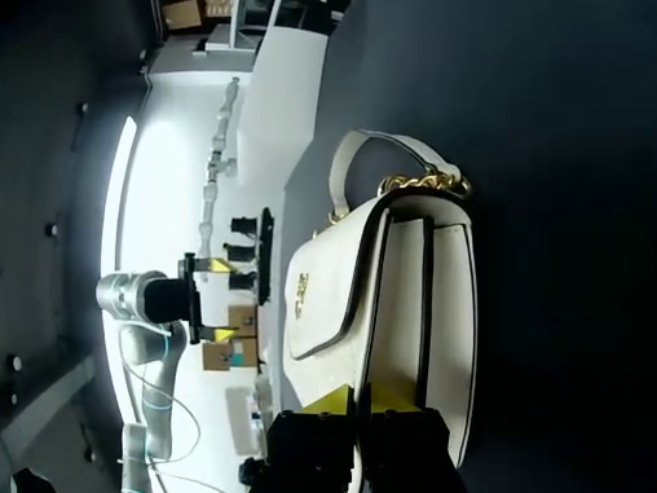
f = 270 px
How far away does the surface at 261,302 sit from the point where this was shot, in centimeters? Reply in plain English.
The camera sees the surface at 261,302 at a depth of 191 centimeters.
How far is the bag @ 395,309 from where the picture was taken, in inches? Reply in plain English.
Looking through the camera, the bag @ 395,309 is about 4 inches away.
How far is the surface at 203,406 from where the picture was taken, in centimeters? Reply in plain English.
In this image, the depth of the surface at 203,406 is roughly 267 centimeters.
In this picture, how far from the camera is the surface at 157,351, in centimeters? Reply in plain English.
From the viewpoint of this photo, the surface at 157,351 is 49 centimeters away.
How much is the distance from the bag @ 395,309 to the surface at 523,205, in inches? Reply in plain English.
Measured point to point, the bag @ 395,309 and the surface at 523,205 are 3 inches apart.
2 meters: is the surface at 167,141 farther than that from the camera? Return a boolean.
true
